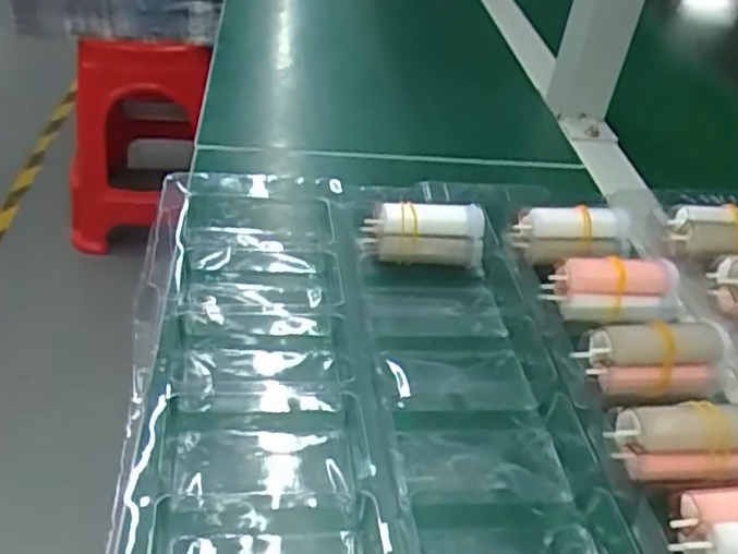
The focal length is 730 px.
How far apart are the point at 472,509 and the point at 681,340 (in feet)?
0.47

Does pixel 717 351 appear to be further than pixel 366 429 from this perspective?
Yes

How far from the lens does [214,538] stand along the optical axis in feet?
0.93

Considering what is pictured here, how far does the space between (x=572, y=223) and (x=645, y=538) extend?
0.606 feet

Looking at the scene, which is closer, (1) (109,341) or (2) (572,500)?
(2) (572,500)

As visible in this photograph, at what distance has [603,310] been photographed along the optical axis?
0.39 meters

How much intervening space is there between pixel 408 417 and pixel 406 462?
0.02 meters

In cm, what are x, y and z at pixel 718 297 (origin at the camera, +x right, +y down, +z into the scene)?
(20.0, 1.2, 43.0)

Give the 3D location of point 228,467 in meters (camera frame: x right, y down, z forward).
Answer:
(-0.061, 0.082, 0.311)

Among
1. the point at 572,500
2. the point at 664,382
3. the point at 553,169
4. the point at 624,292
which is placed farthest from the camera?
the point at 553,169

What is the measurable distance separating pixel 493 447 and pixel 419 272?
0.12 m

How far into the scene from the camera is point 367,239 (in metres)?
0.41

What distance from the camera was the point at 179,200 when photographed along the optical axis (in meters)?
0.40

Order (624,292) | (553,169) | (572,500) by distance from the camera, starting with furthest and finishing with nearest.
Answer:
(553,169) → (624,292) → (572,500)

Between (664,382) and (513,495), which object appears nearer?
(513,495)

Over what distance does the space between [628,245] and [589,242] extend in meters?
0.03

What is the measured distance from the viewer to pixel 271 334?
1.204ft

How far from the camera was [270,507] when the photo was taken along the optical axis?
29.8 cm

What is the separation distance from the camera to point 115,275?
1162 millimetres

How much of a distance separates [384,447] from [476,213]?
15.6 centimetres

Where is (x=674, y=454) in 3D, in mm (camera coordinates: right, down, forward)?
(130, 75, 319)

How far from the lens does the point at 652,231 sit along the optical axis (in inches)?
18.29

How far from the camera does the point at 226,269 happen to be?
394 mm
